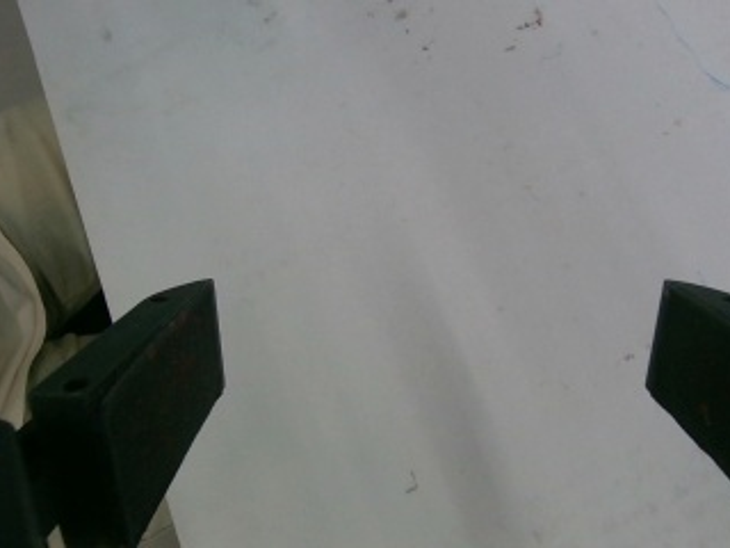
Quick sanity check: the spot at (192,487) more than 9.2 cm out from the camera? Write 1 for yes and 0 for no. 1
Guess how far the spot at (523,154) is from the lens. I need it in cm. Estimated at 24.0 cm.
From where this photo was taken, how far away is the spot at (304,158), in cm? Depth: 24.8 cm.
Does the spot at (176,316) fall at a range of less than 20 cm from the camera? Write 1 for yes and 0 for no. 1
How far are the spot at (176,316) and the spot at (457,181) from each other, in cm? Best guess: 18.3 cm.
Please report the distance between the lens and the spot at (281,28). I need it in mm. Somewhere near 263 mm.
